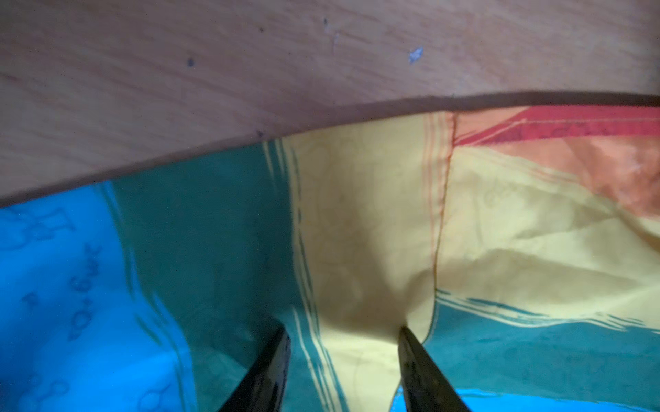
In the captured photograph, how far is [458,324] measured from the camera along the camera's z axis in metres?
0.10

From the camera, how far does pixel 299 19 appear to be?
0.07 metres

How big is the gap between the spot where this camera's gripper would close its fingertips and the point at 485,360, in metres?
0.07

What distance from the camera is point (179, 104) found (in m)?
0.07

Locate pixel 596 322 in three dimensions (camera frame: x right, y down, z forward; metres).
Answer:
(0.116, 0.048, 0.102)

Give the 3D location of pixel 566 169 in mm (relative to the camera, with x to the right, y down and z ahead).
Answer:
(88, -13, 87)

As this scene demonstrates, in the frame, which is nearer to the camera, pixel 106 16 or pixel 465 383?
pixel 106 16

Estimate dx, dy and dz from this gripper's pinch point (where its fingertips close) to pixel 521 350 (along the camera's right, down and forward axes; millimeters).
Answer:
(83, 10, 7)

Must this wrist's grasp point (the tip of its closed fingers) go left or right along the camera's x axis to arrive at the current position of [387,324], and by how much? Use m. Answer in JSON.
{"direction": "right", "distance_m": 0.021}

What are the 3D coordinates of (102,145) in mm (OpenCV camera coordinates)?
(-72, -18, 72)

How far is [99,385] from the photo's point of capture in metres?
0.08

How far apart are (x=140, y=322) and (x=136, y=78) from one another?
2.95 inches

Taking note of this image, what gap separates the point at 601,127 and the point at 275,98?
0.12m

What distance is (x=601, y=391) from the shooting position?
0.360ft

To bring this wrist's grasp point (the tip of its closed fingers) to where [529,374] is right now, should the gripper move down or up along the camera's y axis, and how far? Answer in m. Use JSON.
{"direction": "down", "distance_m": 0.022}

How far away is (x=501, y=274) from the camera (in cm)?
9.1

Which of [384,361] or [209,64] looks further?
[384,361]

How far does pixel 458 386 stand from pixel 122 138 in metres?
0.16

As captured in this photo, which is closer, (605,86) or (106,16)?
(106,16)

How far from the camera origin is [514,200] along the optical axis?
8.5cm

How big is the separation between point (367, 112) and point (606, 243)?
0.10m

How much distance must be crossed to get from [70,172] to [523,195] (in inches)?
5.98

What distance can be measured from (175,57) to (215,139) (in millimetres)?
24

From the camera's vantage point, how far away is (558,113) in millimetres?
85

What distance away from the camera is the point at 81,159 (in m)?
0.07
